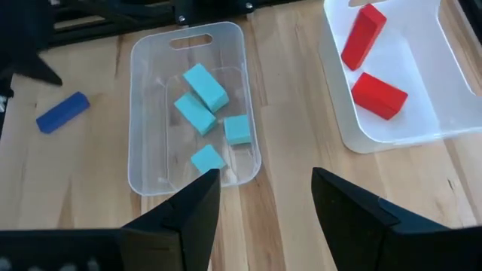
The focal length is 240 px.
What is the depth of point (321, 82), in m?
0.349
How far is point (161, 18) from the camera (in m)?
0.393
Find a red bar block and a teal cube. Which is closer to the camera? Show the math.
Red bar block: at (370, 21), depth: about 26.7 cm
Teal cube: at (236, 123), depth: about 30.6 cm
Depths: 26.7 < 30.6
Closer: red bar block
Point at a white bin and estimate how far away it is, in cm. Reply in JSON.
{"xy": [410, 60], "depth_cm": 34.5}
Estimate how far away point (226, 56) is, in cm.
37.4
